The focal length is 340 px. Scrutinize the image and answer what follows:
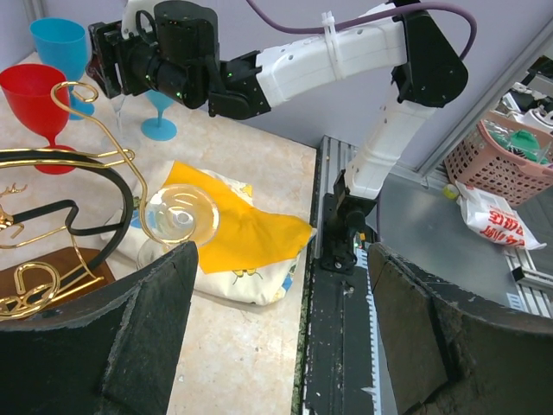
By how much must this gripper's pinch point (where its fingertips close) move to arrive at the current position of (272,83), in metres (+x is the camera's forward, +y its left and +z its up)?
(0.270, 0.011, 0.174)

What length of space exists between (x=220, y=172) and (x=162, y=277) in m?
0.63

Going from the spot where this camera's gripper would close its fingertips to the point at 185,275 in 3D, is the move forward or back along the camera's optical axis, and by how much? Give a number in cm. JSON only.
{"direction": "back", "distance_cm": 1.9}

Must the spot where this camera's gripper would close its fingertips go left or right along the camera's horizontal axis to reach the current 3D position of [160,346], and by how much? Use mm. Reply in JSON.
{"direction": "left", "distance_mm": 39}

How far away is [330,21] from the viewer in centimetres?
39.3

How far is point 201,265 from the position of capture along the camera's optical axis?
54.1cm

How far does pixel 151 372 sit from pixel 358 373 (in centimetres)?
52.3

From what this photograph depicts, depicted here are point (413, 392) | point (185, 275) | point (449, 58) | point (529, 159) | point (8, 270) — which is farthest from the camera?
point (529, 159)

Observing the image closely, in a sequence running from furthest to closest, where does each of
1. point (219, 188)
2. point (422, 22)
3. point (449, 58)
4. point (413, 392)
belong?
point (219, 188)
point (449, 58)
point (422, 22)
point (413, 392)

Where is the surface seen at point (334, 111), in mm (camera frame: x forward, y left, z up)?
(861, -138, 245)

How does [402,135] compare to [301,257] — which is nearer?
[402,135]

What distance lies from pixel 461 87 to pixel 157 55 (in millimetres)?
390

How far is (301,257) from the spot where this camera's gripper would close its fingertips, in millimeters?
514

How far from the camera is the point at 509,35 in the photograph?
66.8 cm

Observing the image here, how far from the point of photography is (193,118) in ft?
2.63

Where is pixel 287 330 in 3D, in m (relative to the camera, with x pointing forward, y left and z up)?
(0.556, -0.011, -0.202)

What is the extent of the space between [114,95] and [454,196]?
83.6 cm

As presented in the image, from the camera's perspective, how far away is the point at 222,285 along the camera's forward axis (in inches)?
21.18

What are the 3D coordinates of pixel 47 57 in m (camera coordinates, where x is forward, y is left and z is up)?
(0.578, 0.403, 0.261)

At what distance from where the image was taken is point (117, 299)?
0.09 meters

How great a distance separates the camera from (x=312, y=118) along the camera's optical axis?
0.88 meters

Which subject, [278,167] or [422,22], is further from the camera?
[278,167]

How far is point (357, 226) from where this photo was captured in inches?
24.46

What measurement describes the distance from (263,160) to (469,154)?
557 mm

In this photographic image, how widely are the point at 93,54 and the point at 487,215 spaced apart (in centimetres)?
87.4

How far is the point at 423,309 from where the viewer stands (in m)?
0.09

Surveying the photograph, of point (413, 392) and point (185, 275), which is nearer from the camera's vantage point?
point (413, 392)
